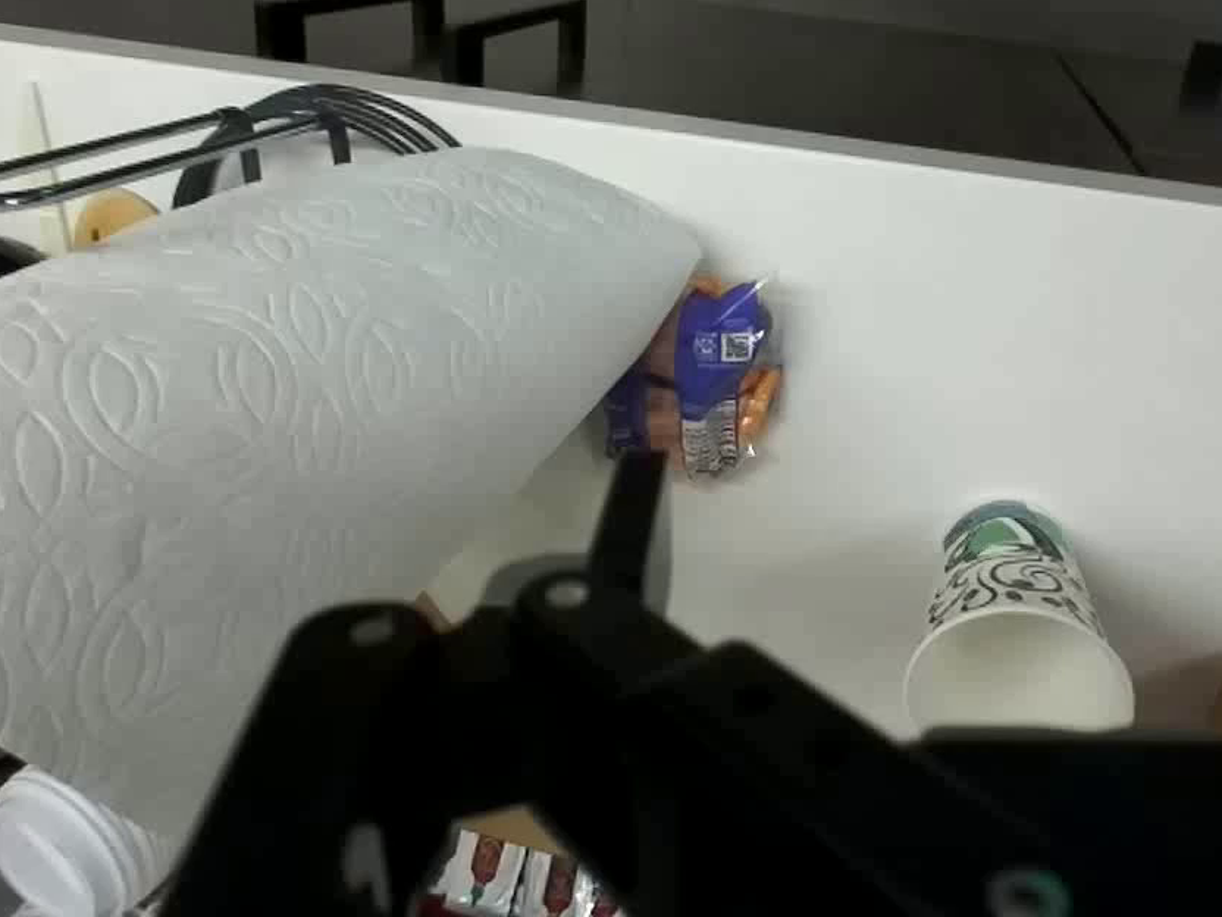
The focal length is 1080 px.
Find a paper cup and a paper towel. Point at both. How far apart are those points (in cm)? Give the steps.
Paper cup: at (1009, 594), depth: about 42.7 cm
Paper towel: at (215, 432), depth: about 29.6 cm
Offset in the image plane: about 25.9 cm
Depth offset = 42.7 - 29.6 = 13.1 cm
Total distance = sqrt(offset in the image plane^2 + depth offset^2) = sqrt(25.9^2 + 13.1^2) = 29.0 cm
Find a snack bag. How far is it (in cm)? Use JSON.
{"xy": [717, 375], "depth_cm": 48.9}
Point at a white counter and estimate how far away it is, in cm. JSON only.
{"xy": [1199, 343], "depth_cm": 46.7}
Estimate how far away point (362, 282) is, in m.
0.353
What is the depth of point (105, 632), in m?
0.269
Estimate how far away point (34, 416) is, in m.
0.267
